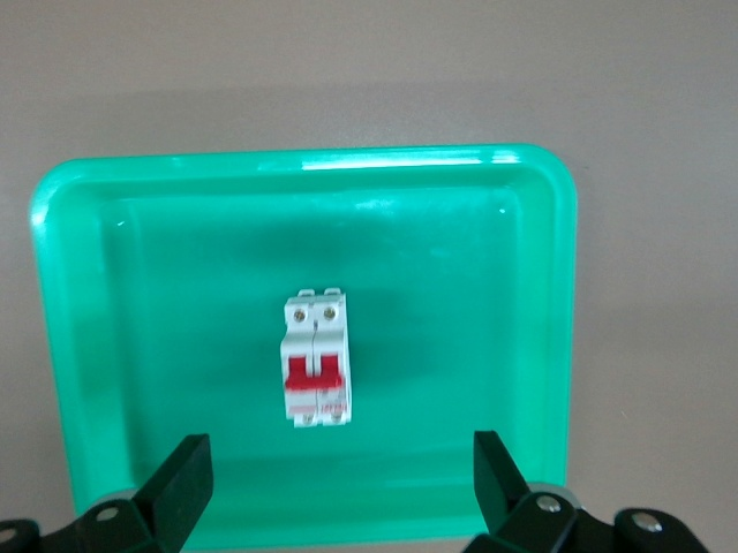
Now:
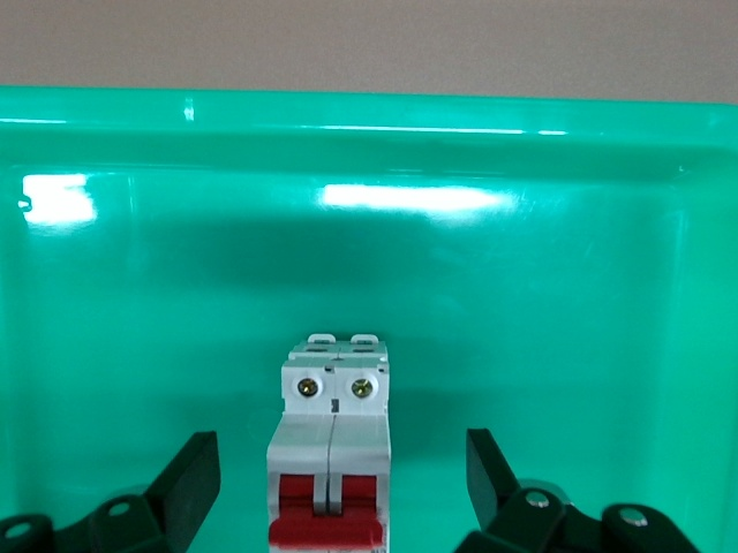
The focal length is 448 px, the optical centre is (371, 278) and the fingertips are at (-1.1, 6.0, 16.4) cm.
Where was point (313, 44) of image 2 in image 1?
[288, 114]
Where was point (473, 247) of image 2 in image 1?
[394, 231]
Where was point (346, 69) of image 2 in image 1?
[309, 128]
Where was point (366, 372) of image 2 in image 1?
[331, 305]
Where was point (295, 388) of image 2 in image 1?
[293, 317]
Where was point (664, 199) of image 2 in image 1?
[507, 196]
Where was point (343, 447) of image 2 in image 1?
[320, 341]
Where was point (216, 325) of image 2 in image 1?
[241, 290]
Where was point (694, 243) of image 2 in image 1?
[526, 221]
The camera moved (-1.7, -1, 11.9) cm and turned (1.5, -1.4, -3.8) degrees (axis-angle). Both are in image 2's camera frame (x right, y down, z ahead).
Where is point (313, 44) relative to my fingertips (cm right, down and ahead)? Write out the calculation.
In image 1: (288, 114)
Lens distortion: small
With the camera's turn undone = (288, 114) rotated by (-1.5, 1.4, 3.8) degrees = (310, 123)
Parallax in y = 123 - 44 = 79 px
Pixels from centre = 123 - 278 = -155 px
Depth = (focal length * move down - pixels from centre * move ahead) / parallax = (448 * (-1) - (-155) * 11.9) / 79 = (-448 - (-1844.5)) / 79 = 1396.5 / 79 = 17.7 cm
Right of the camera = (x - centre x) * depth / focal length = (313 - 371) * 17.7 / 448 = -2.3 cm
Down from the camera = (y - centre y) * depth / focal length = (44 - 278) * 17.7 / 448 = -9.2 cm
From the fingertips = (right, down, depth) - fingertips = (-2.3, -9.2, 17.7) - (-1.1, 6.0, 16.4) = (-1.2, -15.2, 1.3) cm
If I closed now, would that point be between the fingertips? no
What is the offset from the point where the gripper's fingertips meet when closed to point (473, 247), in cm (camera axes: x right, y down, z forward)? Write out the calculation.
In image 1: (394, 231)
Lens distortion: small
With the camera's turn undone = (394, 231) rotated by (-1.5, 1.4, 3.8) degrees = (408, 245)
Parallax in x = 408 - 473 = -65 px
Pixels from centre = 408 - 371 = 37 px
Depth = (focal length * move right - pixels from centre * move ahead) / parallax = (448 * (-1.7) - 37 * 11.9) / (-65) = (-761.6 - 440.3) / (-65) = -1201.9 / (-65) = 18.5 cm
Right of the camera = (x - centre x) * depth / focal length = (473 - 371) * 18.5 / 448 = 4.2 cm
Down from the camera = (y - centre y) * depth / focal length = (247 - 278) * 18.5 / 448 = -1.3 cm
From the fingertips = (right, down, depth) - fingertips = (4.2, -1.3, 18.5) - (-1.1, 6.0, 16.4) = (5.3, -7.3, 2.1) cm
If I closed now, would that point be between the fingertips? no
